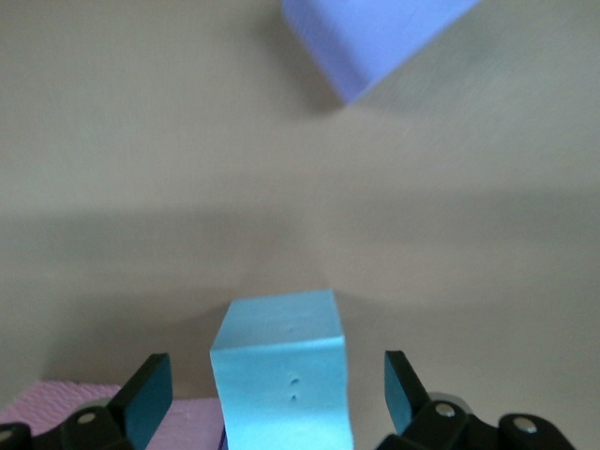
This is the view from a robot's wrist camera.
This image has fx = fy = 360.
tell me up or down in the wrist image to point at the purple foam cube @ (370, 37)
Up.
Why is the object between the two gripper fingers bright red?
The object between the gripper fingers is light blue, not red.
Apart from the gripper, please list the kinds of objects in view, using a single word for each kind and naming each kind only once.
Blocks
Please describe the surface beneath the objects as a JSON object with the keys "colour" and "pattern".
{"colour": "grey", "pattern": "plain"}
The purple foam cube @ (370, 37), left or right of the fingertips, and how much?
Right: 3.7 cm.
